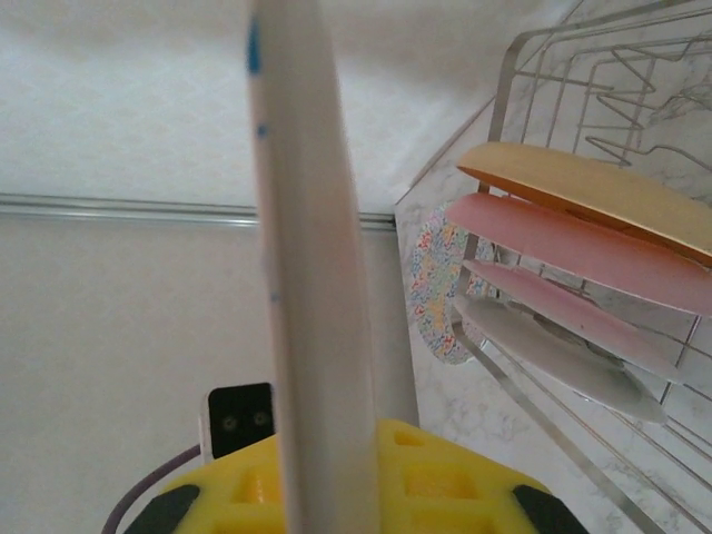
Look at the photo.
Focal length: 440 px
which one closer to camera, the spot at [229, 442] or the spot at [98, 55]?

spot at [229, 442]

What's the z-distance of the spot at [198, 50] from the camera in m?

0.468

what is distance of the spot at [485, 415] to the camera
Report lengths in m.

0.616

